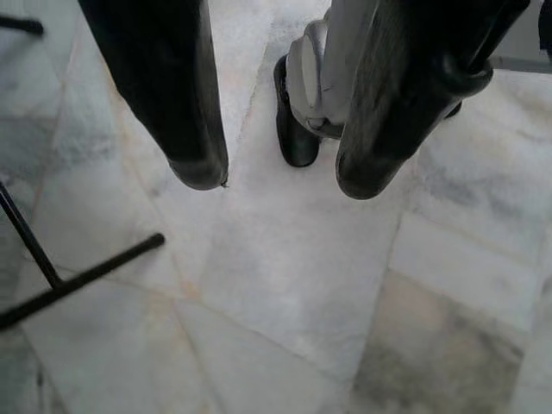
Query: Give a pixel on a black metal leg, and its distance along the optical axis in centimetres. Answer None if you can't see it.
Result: (78, 279), 47.3 cm
